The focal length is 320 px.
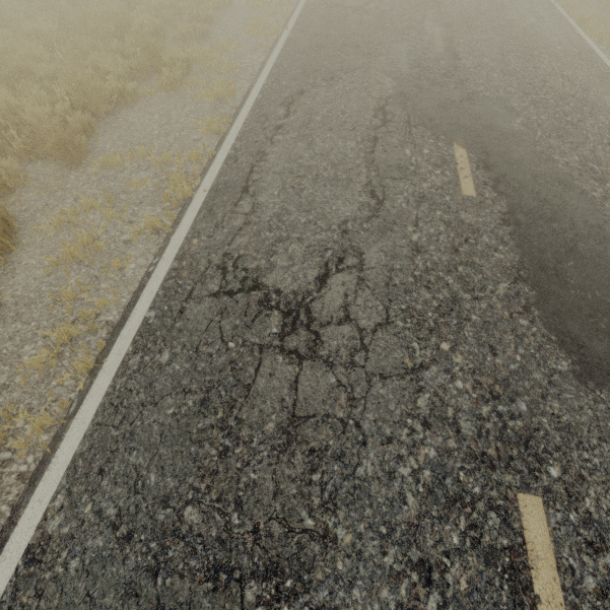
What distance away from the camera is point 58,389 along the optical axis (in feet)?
10.2

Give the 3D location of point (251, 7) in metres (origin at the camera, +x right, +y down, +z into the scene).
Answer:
(-1.61, -8.91, 9.64)

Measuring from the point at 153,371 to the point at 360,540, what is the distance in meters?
2.21

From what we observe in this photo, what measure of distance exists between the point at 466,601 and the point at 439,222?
3565 millimetres

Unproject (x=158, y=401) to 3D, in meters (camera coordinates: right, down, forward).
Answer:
(-1.30, 0.86, 2.88)

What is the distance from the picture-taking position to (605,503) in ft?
7.86

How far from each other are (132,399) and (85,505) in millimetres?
819

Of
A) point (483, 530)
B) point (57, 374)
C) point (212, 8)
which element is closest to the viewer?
point (483, 530)

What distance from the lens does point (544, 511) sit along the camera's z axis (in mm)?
2364

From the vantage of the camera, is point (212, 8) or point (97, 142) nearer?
point (97, 142)

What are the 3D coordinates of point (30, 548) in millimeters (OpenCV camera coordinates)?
(-1963, 1744, 2324)

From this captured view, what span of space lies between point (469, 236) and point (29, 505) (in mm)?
4915

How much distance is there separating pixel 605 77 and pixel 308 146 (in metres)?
6.57

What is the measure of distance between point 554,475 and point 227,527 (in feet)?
8.11

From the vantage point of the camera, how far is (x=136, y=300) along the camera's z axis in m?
3.56

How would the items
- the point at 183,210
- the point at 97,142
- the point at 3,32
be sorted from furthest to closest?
the point at 3,32, the point at 97,142, the point at 183,210

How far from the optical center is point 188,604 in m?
2.11

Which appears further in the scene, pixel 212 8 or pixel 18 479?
pixel 212 8

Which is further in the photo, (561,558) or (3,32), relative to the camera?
(3,32)

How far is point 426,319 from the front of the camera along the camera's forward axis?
10.7 ft

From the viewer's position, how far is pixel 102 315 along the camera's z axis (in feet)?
11.7

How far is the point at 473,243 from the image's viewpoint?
3846 mm

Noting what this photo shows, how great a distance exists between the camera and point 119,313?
358 centimetres
